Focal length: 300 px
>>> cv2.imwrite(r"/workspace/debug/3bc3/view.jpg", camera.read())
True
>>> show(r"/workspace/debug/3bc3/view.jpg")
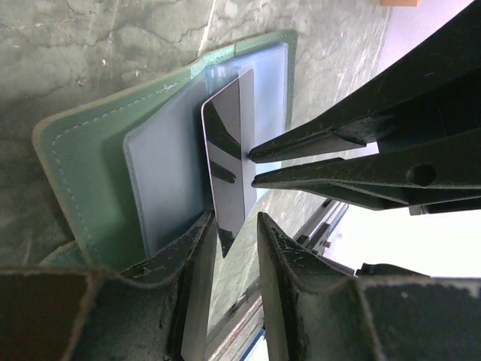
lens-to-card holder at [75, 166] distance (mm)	87
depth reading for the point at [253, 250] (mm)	242
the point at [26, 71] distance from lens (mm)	73
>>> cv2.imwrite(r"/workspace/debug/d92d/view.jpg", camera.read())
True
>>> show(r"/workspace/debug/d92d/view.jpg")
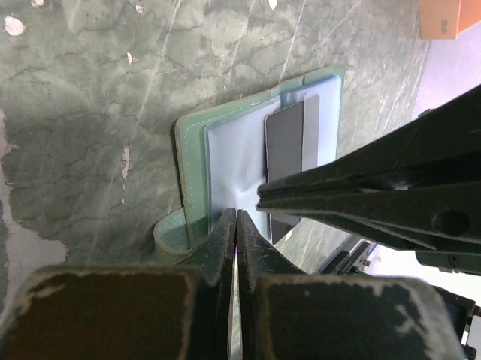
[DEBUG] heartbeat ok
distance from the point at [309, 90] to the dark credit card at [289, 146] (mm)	36
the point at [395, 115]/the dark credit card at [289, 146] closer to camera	dark credit card at [289, 146]
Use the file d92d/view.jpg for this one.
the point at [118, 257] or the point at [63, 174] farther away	point at [118, 257]
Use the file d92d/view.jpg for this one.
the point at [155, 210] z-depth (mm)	120
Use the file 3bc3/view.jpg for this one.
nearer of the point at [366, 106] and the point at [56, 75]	point at [56, 75]
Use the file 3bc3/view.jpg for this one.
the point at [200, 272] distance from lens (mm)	91
